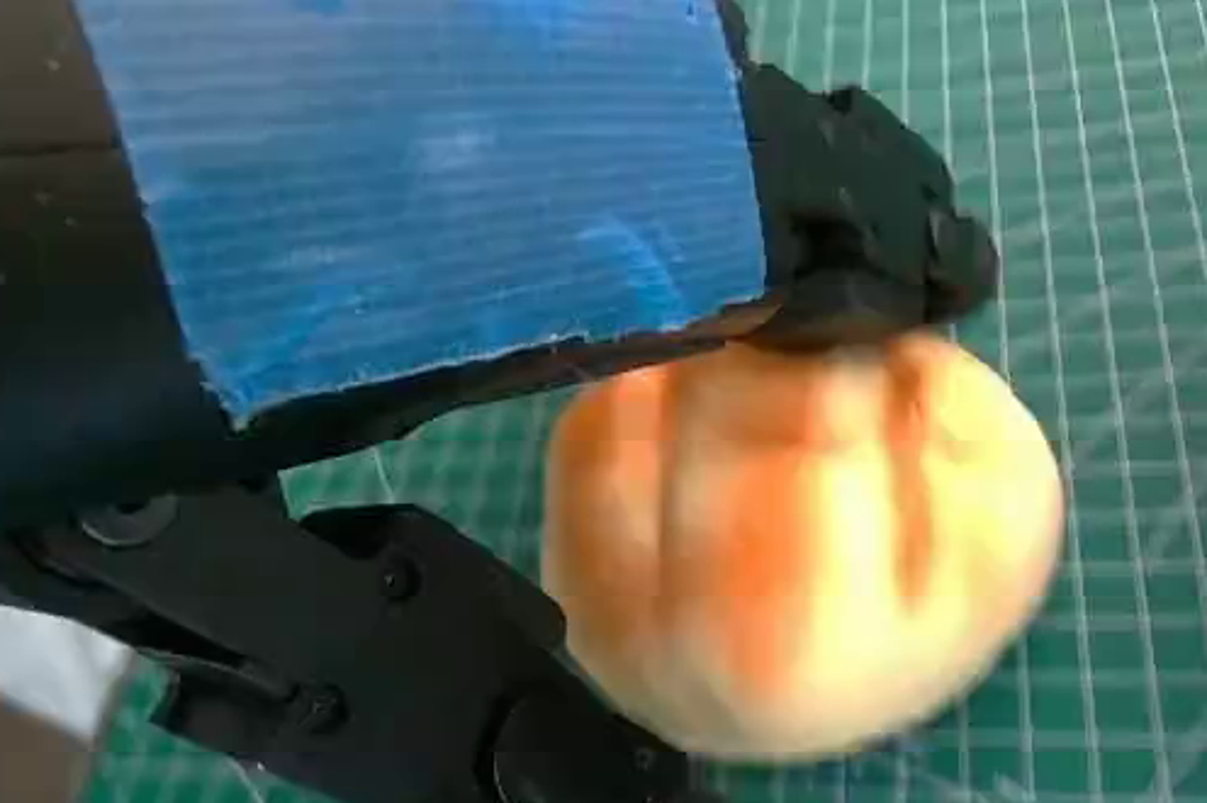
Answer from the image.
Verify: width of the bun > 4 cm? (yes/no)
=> Yes.
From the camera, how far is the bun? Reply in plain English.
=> Along the camera's viewing axis, the bun is 12.4 cm out.
